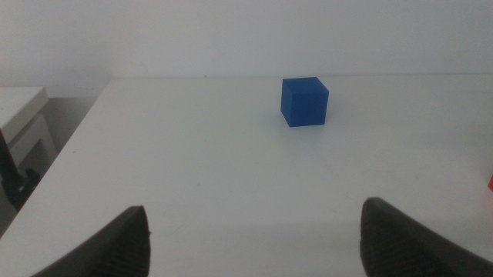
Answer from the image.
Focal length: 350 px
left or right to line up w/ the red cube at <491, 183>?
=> right
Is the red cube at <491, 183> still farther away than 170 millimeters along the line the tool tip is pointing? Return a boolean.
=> true
